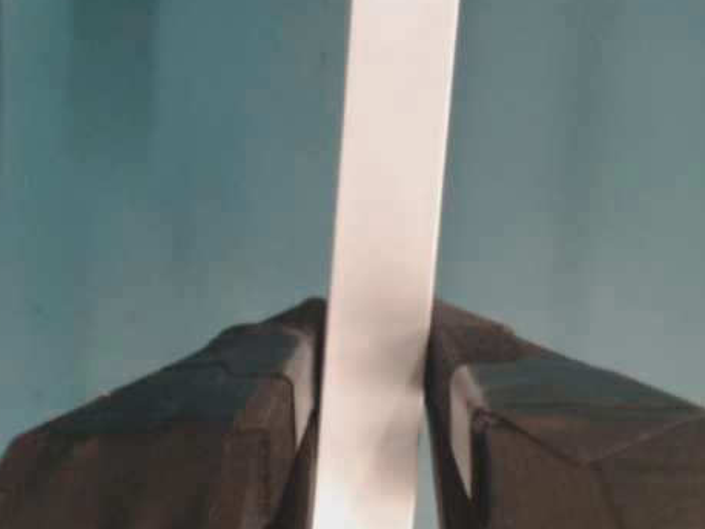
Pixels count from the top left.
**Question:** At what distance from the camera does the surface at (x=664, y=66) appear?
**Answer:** The z-distance from the camera to the surface at (x=664, y=66) is 16.4 in.

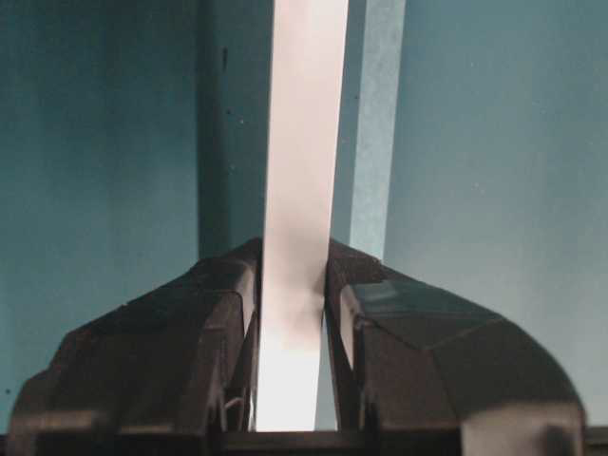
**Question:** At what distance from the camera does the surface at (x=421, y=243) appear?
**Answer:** The z-distance from the camera to the surface at (x=421, y=243) is 8.5 in.

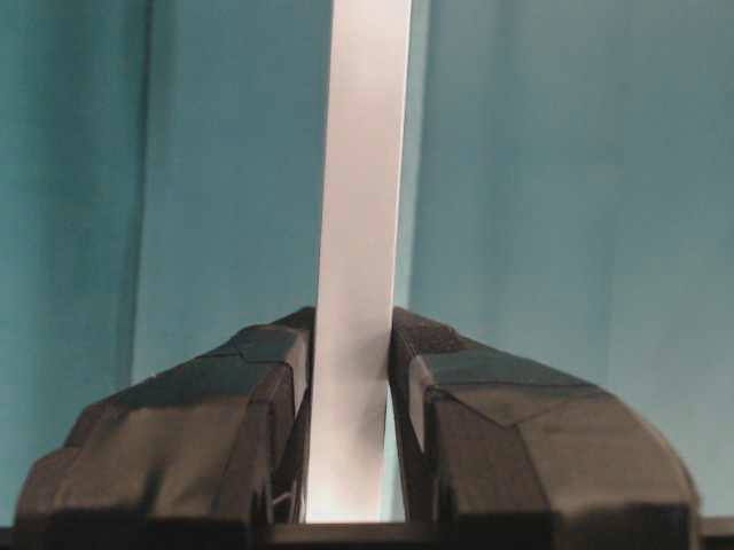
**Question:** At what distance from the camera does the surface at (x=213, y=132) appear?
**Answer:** The z-distance from the camera to the surface at (x=213, y=132) is 20.9 in.

